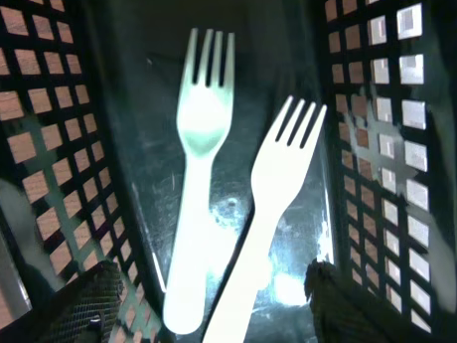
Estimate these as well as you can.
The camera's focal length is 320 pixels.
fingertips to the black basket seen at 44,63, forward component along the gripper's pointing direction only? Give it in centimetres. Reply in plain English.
Only counting the approach direction, the black basket seen at 44,63 is forward of the fingertip plane by 4.6 centimetres.
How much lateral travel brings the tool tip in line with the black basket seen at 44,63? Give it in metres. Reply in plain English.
The left/right displacement of the black basket seen at 44,63 relative to the tool tip is 0.058 metres left.
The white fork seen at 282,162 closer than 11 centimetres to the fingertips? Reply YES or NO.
YES
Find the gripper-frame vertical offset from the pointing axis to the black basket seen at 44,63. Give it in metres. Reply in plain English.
The TCP, moving up or down in the end effector's frame to center on the black basket seen at 44,63, needs to go 0.055 metres up.
